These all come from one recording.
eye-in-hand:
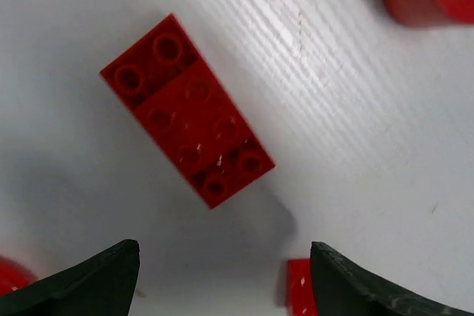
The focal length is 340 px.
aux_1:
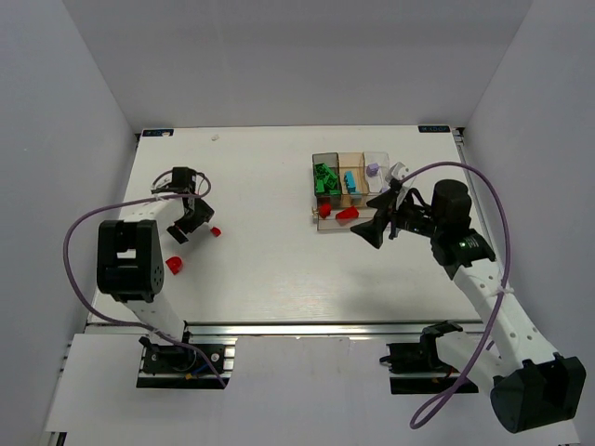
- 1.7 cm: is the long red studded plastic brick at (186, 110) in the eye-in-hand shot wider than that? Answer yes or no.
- Yes.
